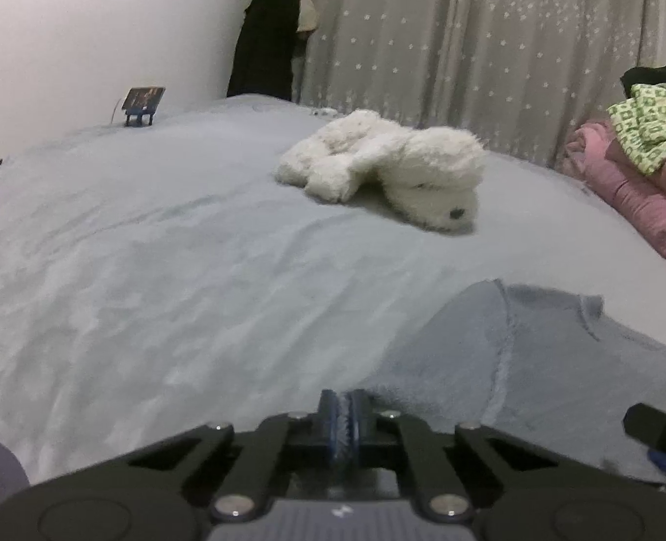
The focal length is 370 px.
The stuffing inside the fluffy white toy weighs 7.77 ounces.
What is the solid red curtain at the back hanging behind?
The curtain isn't solid red; it is grey with small pale spots, and it hangs behind the bed.

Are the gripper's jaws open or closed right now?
The gripper's jaws look closed, or nearly so.

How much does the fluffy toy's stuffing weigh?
7.77 ounces

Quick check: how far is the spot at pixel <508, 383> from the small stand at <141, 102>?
About 103.1 centimetres

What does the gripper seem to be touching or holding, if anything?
Grey fabric, apparently a garment

